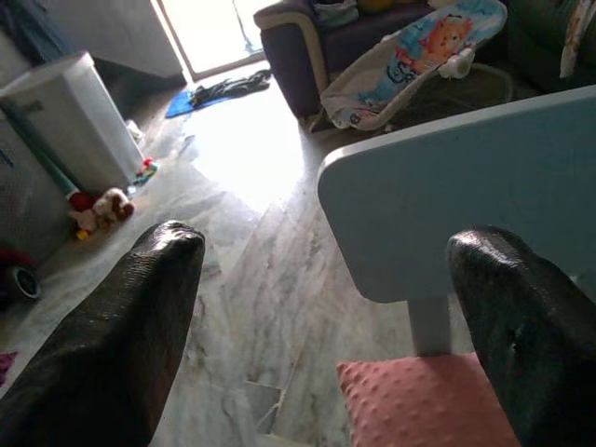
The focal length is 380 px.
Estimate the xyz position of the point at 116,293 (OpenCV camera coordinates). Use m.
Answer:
(-0.033, 0.012, 0.067)

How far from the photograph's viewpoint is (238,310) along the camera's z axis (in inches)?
42.25

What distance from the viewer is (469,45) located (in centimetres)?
122.4

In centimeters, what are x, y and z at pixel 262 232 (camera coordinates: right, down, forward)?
(-13.7, 2.1, 128.6)

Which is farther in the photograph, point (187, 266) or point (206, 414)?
point (206, 414)

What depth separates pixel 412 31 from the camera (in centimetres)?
142.5

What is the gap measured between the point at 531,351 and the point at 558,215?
0.349 m

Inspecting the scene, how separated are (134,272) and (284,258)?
1.104 meters

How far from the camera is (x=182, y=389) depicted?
94.5 centimetres

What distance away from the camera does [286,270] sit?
113.4 centimetres

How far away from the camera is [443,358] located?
464 millimetres

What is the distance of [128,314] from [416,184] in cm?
31.9

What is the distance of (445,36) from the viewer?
1.354 metres

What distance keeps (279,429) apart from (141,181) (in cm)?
132.9

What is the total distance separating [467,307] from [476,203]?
0.287 metres

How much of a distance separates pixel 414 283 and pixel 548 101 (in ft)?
0.696

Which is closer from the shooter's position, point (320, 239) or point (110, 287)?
point (110, 287)

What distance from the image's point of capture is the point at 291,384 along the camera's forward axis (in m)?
0.890

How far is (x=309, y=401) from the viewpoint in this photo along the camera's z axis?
33.57 inches

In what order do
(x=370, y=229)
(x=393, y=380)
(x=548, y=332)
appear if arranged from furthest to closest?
(x=393, y=380) > (x=370, y=229) > (x=548, y=332)

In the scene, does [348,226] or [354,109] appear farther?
[354,109]

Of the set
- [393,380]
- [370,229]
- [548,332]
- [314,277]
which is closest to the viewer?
[548,332]

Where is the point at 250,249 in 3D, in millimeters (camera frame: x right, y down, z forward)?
(-169, 75, 1238)
